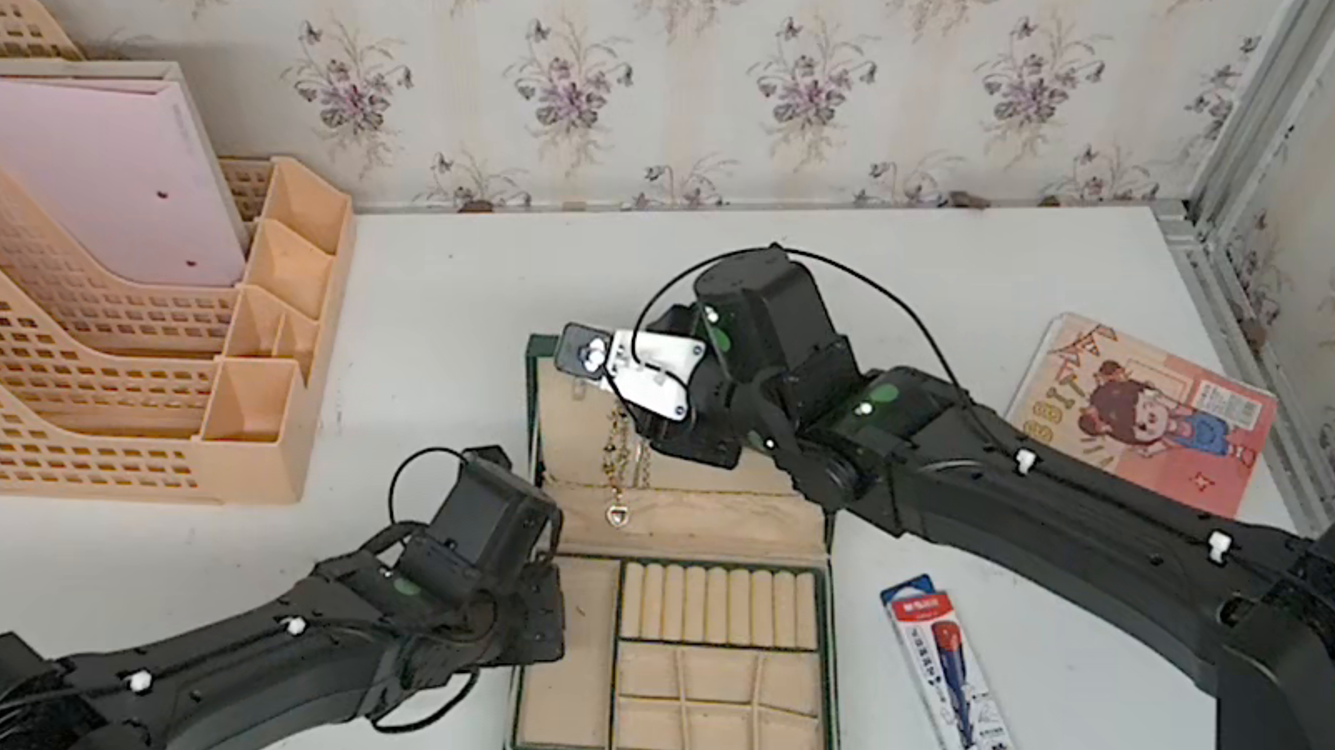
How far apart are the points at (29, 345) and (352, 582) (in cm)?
49.1
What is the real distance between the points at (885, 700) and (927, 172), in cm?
57.4
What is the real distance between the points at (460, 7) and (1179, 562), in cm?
80.3
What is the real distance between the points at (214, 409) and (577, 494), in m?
0.297
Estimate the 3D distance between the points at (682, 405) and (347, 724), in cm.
28.7
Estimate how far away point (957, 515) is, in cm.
59.3
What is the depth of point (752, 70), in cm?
116.3
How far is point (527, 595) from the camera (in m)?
0.814
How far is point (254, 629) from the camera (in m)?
0.565
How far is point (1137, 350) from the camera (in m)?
1.123
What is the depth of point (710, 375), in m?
0.757
